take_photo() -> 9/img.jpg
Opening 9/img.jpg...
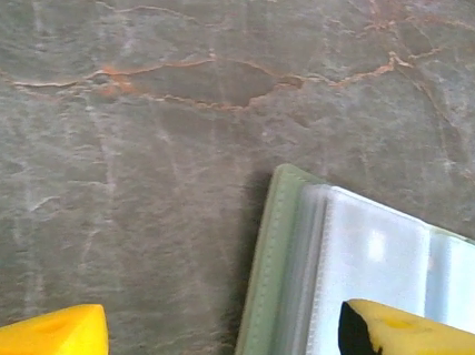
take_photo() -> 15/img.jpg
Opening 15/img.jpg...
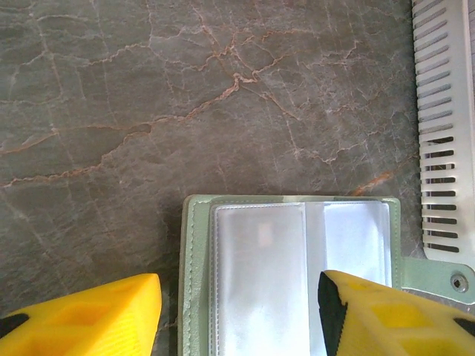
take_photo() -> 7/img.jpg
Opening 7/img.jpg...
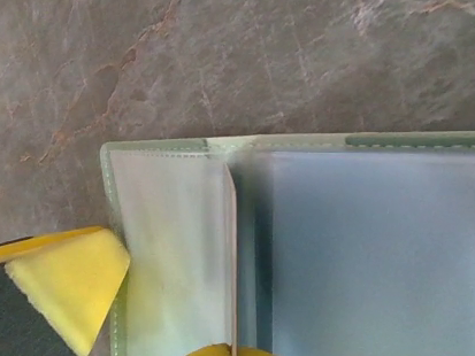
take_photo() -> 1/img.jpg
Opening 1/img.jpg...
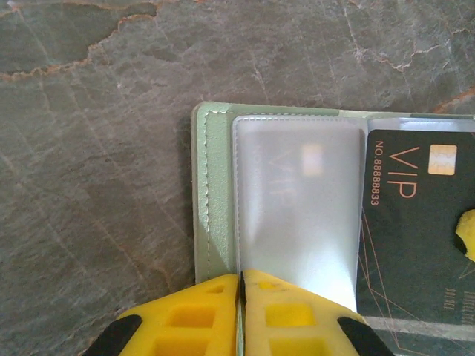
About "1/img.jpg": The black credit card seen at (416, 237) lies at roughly 105 millimeters from the camera.
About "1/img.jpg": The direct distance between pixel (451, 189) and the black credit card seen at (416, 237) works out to 21 millimeters.
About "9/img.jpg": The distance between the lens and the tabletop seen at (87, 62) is 122 millimeters.
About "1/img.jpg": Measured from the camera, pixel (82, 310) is 82 millimeters away.
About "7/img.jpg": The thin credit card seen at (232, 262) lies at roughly 116 millimeters from the camera.
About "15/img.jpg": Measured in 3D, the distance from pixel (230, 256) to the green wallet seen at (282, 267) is 29 millimeters.
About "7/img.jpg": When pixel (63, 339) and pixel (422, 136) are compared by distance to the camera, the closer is pixel (422, 136).
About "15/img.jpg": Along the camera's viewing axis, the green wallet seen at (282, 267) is 139 millimeters out.
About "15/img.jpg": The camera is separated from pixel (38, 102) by 110 millimeters.
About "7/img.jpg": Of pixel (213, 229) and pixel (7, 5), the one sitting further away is pixel (7, 5).
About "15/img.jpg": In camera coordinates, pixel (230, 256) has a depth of 126 millimeters.
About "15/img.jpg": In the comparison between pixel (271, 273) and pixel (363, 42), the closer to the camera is pixel (271, 273).
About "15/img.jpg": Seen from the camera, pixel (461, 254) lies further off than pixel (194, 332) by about 75 millimeters.
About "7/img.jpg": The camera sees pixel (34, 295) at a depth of 121 millimeters.
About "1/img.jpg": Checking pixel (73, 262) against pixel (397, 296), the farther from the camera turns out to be pixel (397, 296).
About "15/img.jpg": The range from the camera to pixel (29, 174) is 107 millimeters.
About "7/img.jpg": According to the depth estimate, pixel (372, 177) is 90 millimeters from the camera.
